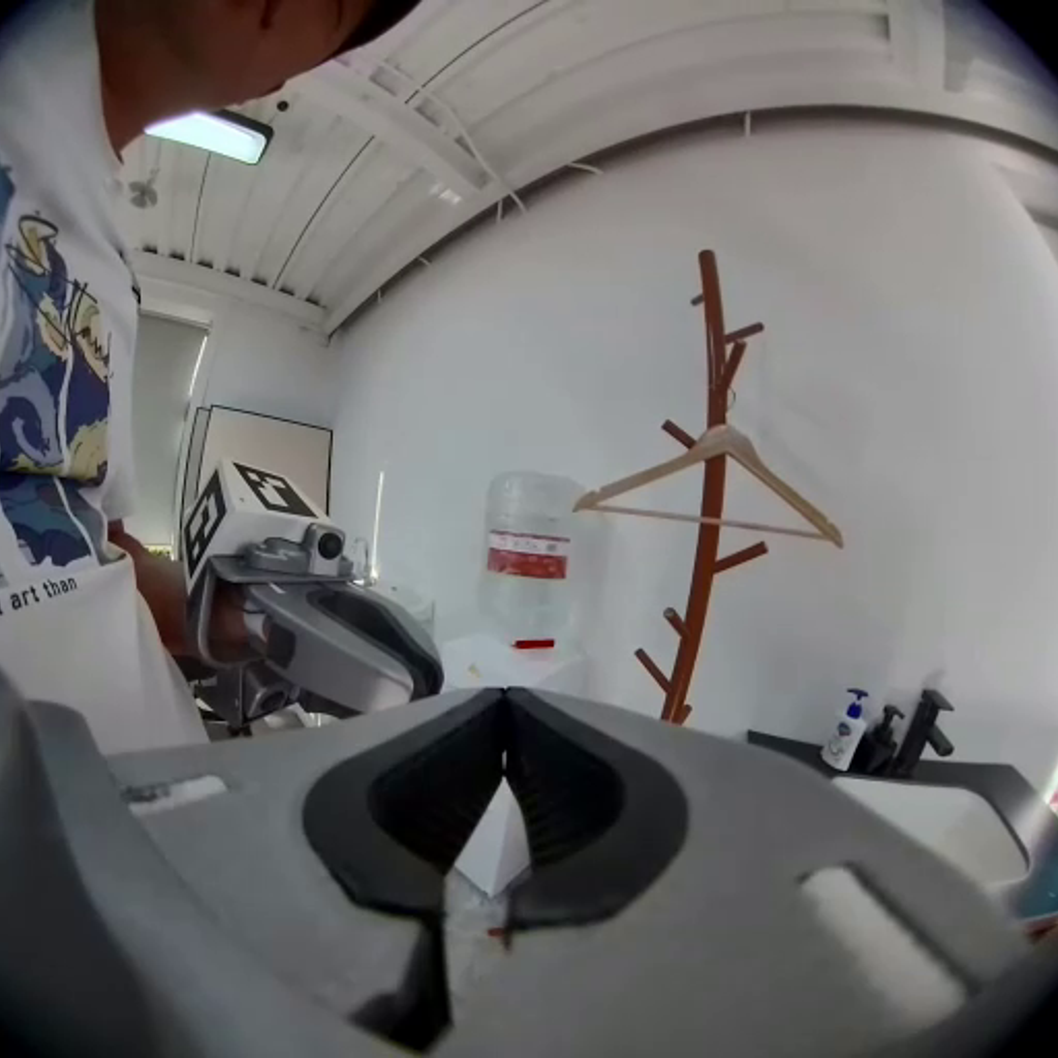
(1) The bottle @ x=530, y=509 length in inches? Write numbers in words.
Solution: seventeen inches
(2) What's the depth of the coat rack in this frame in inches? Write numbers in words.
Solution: sixteen inches
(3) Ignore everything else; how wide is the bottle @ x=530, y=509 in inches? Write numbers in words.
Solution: eight inches
